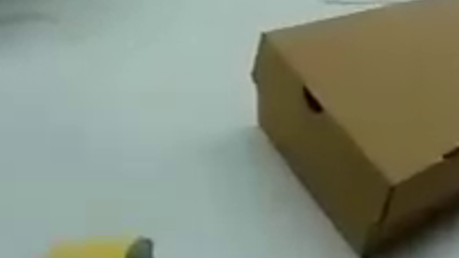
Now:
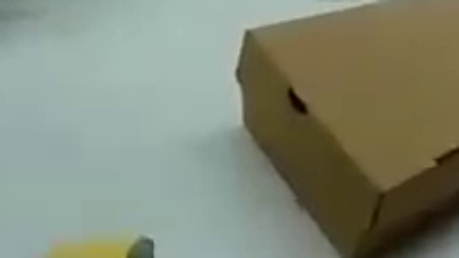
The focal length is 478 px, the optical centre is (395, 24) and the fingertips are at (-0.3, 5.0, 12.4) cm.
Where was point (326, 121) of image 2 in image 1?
[341, 118]
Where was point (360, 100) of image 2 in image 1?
[372, 99]
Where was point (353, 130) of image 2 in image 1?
[367, 127]
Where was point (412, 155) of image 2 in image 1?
[422, 150]
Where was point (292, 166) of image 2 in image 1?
[306, 164]
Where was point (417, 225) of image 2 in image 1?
[424, 219]
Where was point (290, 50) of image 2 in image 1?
[304, 52]
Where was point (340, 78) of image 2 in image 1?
[353, 78]
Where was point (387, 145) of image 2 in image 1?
[399, 142]
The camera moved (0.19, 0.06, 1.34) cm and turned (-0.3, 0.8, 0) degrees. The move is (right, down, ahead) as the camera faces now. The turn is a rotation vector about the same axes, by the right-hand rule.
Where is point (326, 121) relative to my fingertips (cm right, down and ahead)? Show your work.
Match in image 1: (341, 118)
Lens distortion: small
Corrected for the turn = (341, 118) rotated by (0.3, -0.8, 0) degrees = (334, 116)
Shift in x = 334 - 326 = 8 px, too small to triangulate
Estimated depth ≈ 26.3 cm
Right of the camera = (x - centre x) × depth / focal length = (326 - 395) × 26.3 / 478 = -3.8 cm
Down from the camera = (y - centre y) × depth / focal length = (121 - 24) × 26.3 / 478 = 5.3 cm
Offset = (right, down, depth) - fingertips = (-3.8, 5.3, 26.3) - (-0.3, 5.0, 12.4) = (-3.5, 0.3, 13.9) cm
Between the fingers? no
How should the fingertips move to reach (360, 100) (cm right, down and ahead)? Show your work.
Match in image 1: (372, 99)
Lens distortion: small
Corrected for the turn = (372, 99) rotated by (0.3, -0.8, 0) degrees = (365, 96)
Shift in x = 365 - 360 = 5 px, too small to triangulate
Estimated depth ≈ 28.5 cm
Right of the camera = (x - centre x) × depth / focal length = (360 - 395) × 28.5 / 478 = -2.1 cm
Down from the camera = (y - centre y) × depth / focal length = (100 - 24) × 28.5 / 478 = 4.5 cm
Offset = (right, down, depth) - fingertips = (-2.1, 4.5, 28.5) - (-0.3, 5.0, 12.4) = (-1.8, -0.5, 16.1) cm
Between the fingers? no
